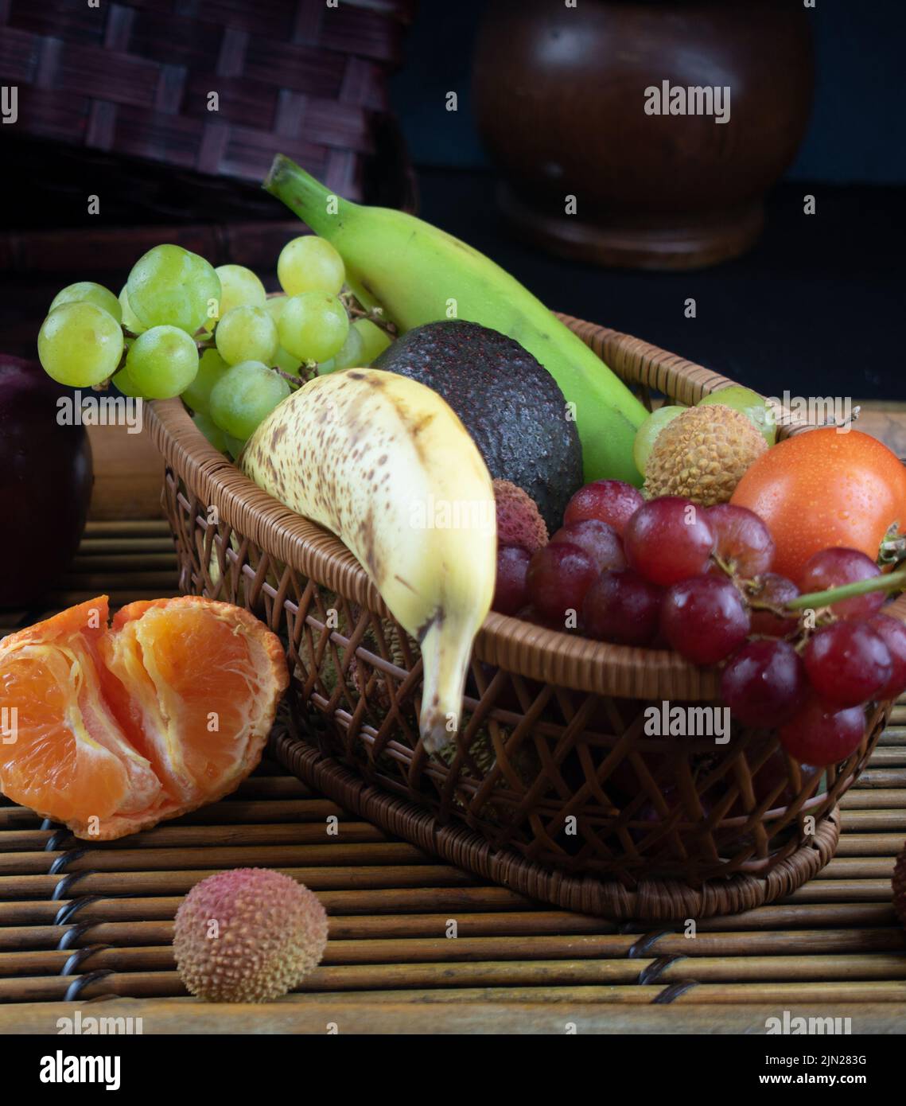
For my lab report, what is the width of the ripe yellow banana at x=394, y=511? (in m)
approx. 0.035 m
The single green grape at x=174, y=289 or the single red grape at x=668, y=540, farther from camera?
the single green grape
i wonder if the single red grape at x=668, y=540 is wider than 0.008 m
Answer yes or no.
yes
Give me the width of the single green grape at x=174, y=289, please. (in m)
approx. 0.021 m
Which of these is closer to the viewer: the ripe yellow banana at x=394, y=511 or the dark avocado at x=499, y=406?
the ripe yellow banana
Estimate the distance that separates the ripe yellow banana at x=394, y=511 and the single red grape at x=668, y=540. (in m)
approx. 0.059 m
